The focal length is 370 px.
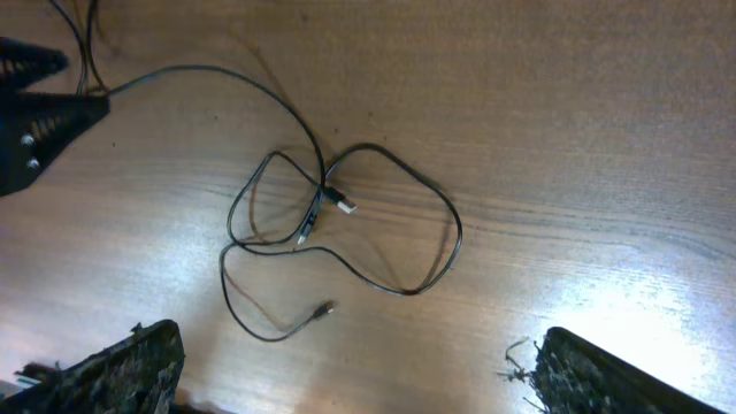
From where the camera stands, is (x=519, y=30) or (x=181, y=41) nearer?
(x=519, y=30)

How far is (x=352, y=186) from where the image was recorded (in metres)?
0.323

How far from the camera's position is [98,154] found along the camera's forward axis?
15.67 inches

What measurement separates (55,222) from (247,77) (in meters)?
0.340

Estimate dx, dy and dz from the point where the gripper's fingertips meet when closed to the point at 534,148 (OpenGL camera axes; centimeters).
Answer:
(12.3, 7.6, -17.6)

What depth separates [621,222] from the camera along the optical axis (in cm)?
27.0

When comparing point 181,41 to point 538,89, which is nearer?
point 538,89

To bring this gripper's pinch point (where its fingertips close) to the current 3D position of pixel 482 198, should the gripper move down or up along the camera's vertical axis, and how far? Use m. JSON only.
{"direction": "up", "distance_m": 0.041}

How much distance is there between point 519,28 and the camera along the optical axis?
0.249m

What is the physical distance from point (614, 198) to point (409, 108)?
16.2 centimetres

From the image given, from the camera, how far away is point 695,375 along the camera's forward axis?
29.1 centimetres

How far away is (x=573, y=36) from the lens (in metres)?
0.241

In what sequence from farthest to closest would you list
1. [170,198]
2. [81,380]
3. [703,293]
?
[170,198] → [703,293] → [81,380]

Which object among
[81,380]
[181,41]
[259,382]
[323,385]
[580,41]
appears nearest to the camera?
[81,380]

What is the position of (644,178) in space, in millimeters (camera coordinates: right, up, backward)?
(194, 19, -256)

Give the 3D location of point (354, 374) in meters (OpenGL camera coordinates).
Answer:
(-0.011, -0.179, -0.395)

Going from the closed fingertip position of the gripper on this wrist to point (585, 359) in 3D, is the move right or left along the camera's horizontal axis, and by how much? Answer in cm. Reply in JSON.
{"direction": "right", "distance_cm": 4.6}

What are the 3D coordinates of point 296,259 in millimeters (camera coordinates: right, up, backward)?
(-67, -52, -367)

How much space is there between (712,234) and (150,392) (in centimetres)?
33.7

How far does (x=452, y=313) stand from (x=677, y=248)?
175 millimetres

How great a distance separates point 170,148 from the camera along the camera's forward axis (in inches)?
14.42

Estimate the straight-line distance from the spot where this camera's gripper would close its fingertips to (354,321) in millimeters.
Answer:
288

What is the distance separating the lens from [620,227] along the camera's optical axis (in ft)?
0.888

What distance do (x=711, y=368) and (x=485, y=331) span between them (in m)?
0.166

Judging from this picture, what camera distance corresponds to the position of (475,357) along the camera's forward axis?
13.55 inches

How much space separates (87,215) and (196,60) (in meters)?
0.250

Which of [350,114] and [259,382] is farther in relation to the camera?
[259,382]
